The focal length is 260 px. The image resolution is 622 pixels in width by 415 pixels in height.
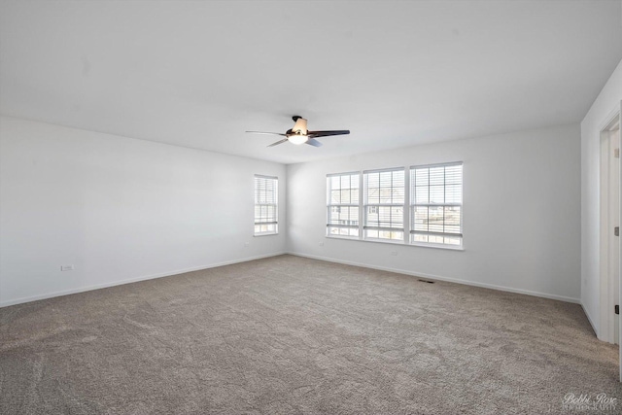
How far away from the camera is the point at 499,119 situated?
12.6ft

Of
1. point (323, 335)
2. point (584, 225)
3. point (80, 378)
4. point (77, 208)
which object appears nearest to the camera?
point (80, 378)

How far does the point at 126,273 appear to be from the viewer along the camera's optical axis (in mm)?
4957

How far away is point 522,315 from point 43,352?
5.55 m

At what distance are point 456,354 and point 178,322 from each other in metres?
3.17

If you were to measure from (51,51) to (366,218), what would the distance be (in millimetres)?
5702

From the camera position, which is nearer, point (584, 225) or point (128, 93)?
point (128, 93)

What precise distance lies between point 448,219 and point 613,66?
3.17m

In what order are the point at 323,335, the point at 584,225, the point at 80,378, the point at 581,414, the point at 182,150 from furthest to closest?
the point at 182,150, the point at 584,225, the point at 323,335, the point at 80,378, the point at 581,414

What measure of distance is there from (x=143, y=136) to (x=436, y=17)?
16.7ft

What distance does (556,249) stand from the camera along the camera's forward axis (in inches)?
162

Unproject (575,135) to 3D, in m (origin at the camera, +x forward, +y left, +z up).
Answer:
(3.99, -4.04, 1.10)

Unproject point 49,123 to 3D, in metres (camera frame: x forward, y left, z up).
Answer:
(4.18, 4.18, 1.33)

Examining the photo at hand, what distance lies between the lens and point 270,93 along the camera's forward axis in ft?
9.82

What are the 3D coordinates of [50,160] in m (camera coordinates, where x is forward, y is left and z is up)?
(4.18, 4.17, 0.74)

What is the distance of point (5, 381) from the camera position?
7.09ft

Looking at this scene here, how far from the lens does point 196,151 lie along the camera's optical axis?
5969mm

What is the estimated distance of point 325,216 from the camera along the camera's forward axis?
705 centimetres

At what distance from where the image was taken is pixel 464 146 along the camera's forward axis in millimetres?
4953

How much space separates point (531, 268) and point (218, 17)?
5445 mm

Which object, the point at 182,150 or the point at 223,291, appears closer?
the point at 223,291

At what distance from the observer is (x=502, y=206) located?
456 centimetres
